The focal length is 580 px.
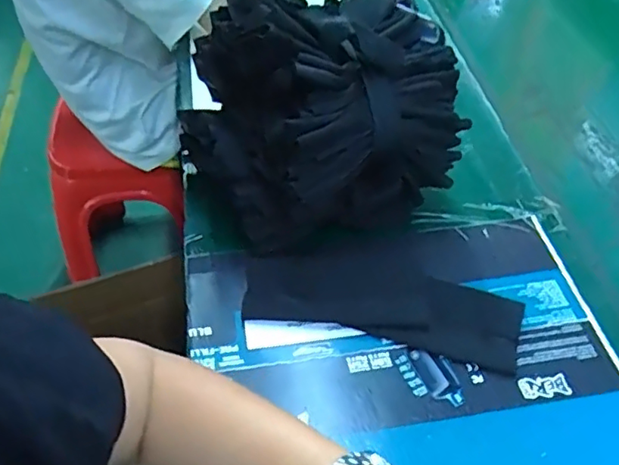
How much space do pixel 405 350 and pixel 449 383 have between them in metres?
0.048

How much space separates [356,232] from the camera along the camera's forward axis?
572 mm

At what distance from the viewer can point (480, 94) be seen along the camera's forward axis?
0.716 m

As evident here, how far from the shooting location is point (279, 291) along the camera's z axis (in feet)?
1.773

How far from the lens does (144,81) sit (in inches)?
39.07

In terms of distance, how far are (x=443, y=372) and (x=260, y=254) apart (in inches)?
8.18

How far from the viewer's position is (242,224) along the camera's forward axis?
1.871 ft

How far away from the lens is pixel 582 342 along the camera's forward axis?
515 millimetres

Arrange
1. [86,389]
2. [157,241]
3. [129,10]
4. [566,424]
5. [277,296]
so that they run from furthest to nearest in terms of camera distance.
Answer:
[157,241], [129,10], [277,296], [566,424], [86,389]

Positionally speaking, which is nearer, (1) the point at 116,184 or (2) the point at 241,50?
(2) the point at 241,50

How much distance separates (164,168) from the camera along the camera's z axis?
1.071m

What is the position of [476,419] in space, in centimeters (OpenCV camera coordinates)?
(13.8, 15.5, 47.2)

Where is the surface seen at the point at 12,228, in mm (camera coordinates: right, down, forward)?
(-671, -9, 1299)

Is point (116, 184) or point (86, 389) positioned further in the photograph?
point (116, 184)

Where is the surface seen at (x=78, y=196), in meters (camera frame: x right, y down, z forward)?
(-0.438, -0.068, 1.093)

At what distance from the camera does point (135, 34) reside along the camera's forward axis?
0.866 metres

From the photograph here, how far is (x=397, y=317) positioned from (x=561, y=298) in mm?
160

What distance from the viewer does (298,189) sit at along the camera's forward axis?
49.9 cm

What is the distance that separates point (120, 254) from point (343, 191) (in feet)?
3.169

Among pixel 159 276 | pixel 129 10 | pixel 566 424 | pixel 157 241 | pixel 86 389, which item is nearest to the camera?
pixel 86 389

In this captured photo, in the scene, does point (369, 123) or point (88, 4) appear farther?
point (88, 4)

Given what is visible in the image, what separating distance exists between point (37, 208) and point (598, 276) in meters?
1.150

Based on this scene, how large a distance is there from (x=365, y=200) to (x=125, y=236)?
0.990 m
